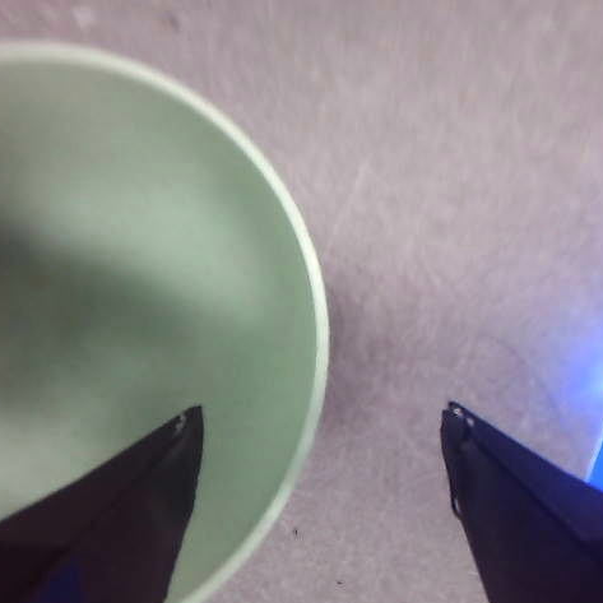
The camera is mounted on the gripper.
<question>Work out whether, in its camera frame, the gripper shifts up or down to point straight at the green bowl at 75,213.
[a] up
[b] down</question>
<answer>[a]</answer>
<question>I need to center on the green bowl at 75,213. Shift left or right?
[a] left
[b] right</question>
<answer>[a]</answer>
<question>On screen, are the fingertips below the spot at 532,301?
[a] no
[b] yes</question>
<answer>[b]</answer>
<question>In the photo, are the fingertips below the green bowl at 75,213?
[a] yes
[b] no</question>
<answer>[a]</answer>
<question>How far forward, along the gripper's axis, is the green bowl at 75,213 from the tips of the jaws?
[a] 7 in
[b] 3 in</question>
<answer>[b]</answer>
